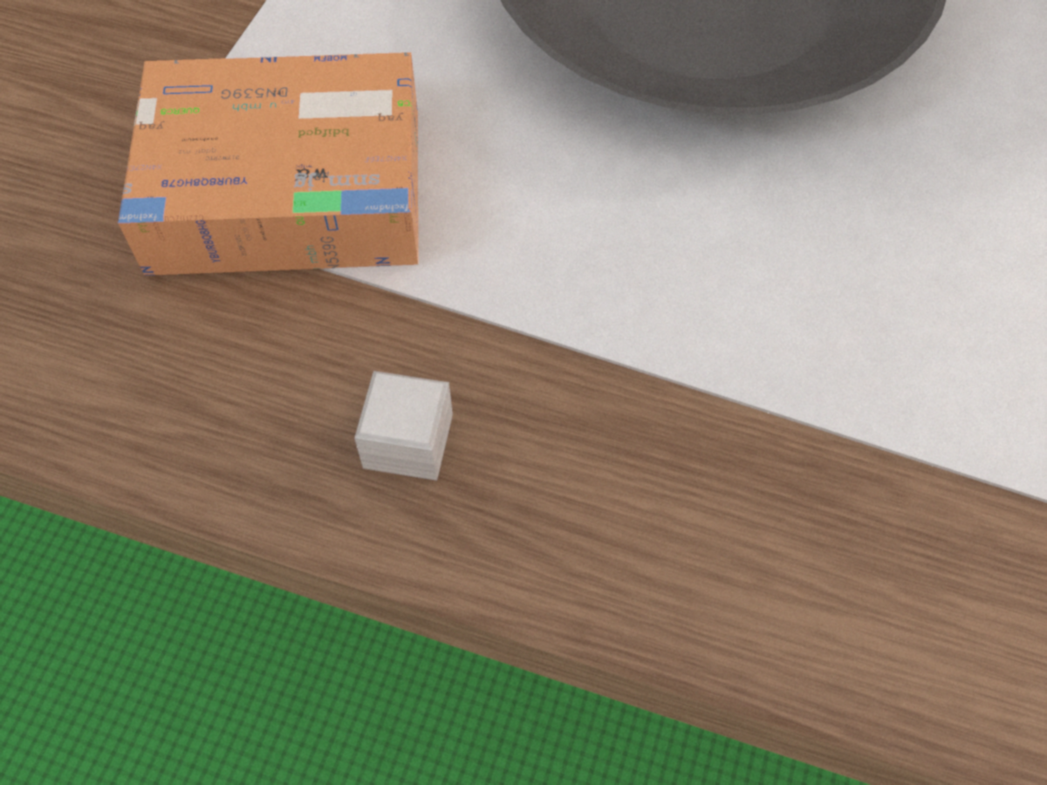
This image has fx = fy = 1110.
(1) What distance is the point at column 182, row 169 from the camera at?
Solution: 33.5 cm.
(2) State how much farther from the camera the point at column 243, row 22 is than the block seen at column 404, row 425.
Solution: 10.7 cm.
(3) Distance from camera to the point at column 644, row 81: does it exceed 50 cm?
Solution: No.
